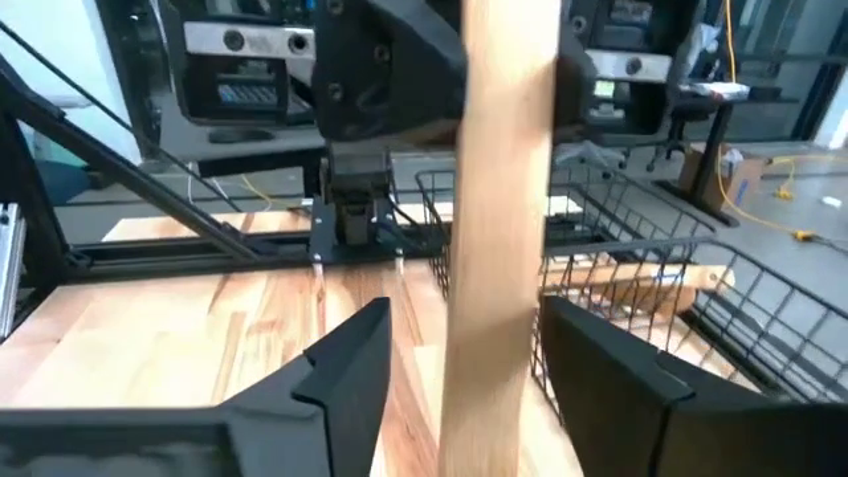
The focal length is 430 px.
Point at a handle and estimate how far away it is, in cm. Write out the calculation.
Location: (500, 252)
Endpoints: (452, 236), (542, 240)
Size in pixels = √((542 − 452)² + (240 − 236)²) = 90 px
True size ≈ 2.1 cm
Depth = focal length × true size / size in pixels = 430 × 2.1 / 90 = 10.0 cm
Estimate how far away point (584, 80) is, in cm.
8.9
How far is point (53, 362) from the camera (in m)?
0.41
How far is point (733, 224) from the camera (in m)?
2.81
